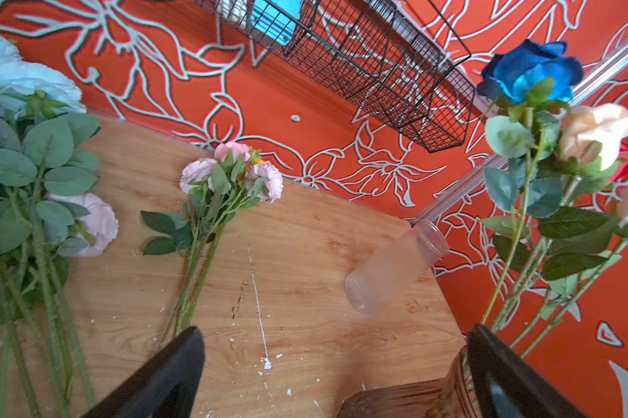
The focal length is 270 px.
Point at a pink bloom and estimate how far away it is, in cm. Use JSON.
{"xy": [240, 149], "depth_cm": 48.7}
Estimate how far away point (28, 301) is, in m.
0.25
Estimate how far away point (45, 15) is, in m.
0.37
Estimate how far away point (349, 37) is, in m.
0.48
